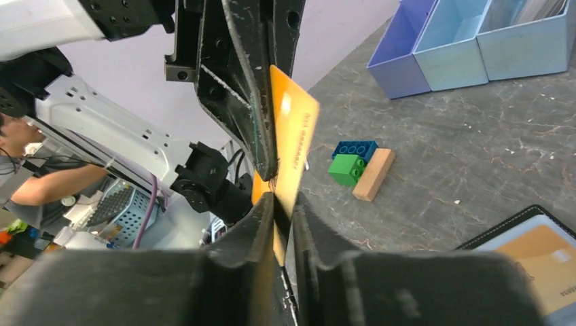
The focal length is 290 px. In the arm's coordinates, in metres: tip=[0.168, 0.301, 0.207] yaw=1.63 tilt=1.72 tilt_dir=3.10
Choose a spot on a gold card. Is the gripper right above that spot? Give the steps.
Gold card: pixel (543, 252)
Going straight down, the gripper lands at: (283, 196)
Gap right in the picture ≈ 0.110 m
Gap up in the picture ≈ 0.026 m (measured in the arm's xy plane; from this camera angle, the point appears below the landing spot)
Picture right, in the arm's axes = (cos(yaw), sin(yaw)) = (cos(1.63), sin(1.63)) = (-0.059, 0.998)
Picture up, in the arm's axes = (-sin(yaw), cos(yaw)) = (-0.998, -0.059)
Move = gap right × picture right + gap up × picture up = 0.110 × (-0.059, 0.998) + 0.026 × (-0.998, -0.059) = (-0.032, 0.108) m
Goal = tip + move = (0.168, 0.301) + (-0.032, 0.108) = (0.136, 0.409) m
Distance to move = √((-0.032)² + 0.108²) = 0.113 m
Lined up (within 0.02 m)? 0.113 ≥ 0.02, so no
